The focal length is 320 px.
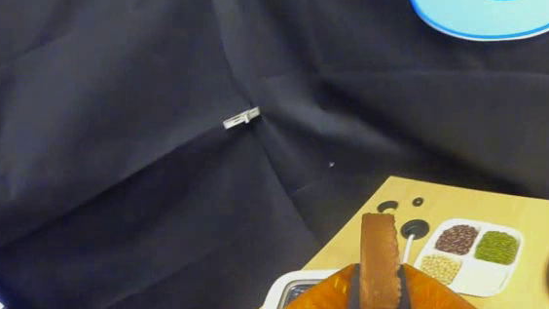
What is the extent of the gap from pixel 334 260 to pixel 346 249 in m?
0.037

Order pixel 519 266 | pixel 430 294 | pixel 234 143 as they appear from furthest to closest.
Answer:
pixel 234 143 > pixel 519 266 > pixel 430 294

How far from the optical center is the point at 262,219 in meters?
0.953

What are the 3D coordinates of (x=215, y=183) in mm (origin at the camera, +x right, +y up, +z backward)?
(-165, -90, -871)

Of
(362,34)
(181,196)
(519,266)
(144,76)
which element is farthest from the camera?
(181,196)

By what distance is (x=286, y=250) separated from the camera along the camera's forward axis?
39.48 inches

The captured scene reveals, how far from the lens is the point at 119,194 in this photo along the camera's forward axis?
2.378 feet

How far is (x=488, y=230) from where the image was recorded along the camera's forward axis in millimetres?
430

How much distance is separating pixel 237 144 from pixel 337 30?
0.445 metres

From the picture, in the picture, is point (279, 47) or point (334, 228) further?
point (334, 228)

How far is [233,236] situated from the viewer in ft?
2.955

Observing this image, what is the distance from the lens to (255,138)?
92.9 cm

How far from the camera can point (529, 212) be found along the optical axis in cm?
42.7

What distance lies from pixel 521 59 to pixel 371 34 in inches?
11.72

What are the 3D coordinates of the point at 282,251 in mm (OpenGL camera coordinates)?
(11, -352, -993)

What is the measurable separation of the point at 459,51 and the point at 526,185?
343 mm

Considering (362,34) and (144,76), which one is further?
(144,76)

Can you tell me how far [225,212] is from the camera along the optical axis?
887 mm

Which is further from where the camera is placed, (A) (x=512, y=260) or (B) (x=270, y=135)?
(B) (x=270, y=135)

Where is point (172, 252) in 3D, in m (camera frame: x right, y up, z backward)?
(-0.294, -0.295, -0.805)

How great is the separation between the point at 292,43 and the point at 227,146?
0.357 m

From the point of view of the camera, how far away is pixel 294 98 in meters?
0.835

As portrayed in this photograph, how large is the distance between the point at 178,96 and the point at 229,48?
8.25 inches
